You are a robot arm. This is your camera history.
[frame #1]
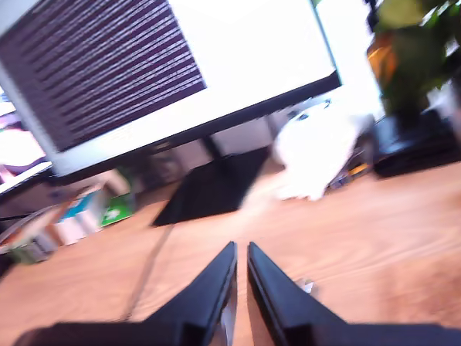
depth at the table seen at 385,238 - 12.6in.
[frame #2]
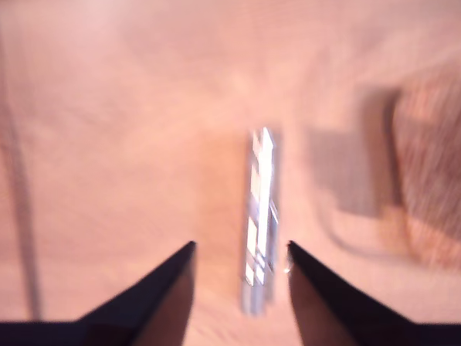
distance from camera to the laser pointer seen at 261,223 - 8.5in.
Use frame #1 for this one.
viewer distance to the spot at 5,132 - 28.2in.
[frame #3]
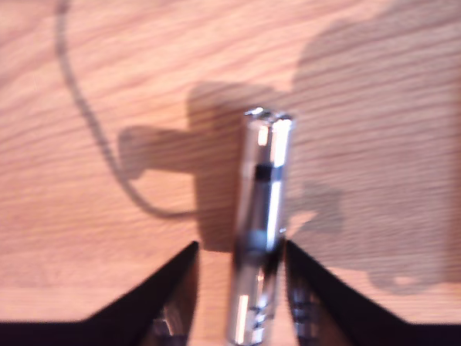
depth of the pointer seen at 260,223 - 4.6in.
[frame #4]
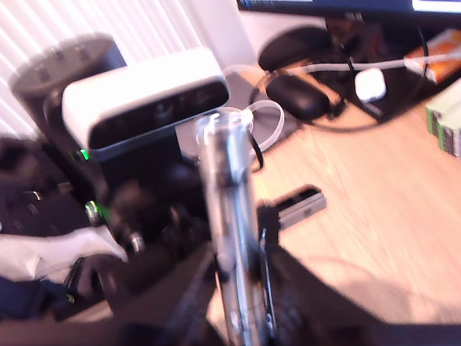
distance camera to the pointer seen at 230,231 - 4.3in.
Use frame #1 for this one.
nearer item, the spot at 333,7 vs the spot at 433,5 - The spot at 433,5.
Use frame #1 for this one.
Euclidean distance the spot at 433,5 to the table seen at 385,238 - 8.4in.
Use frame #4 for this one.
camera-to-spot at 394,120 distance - 22.1in.
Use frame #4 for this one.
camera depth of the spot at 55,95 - 6.8in.
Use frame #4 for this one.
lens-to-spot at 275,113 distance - 27.1in.
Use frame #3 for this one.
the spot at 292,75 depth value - 4.4in.
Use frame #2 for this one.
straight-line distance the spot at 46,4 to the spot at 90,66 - 2.9in.
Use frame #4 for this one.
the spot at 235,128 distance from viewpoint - 3.9in.
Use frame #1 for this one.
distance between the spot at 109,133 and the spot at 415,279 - 18.5in.
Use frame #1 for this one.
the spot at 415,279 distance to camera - 10.6in.
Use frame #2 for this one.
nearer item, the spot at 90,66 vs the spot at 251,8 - The spot at 251,8.
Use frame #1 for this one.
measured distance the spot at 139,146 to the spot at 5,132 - 14.0in.
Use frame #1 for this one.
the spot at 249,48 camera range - 16.1in.
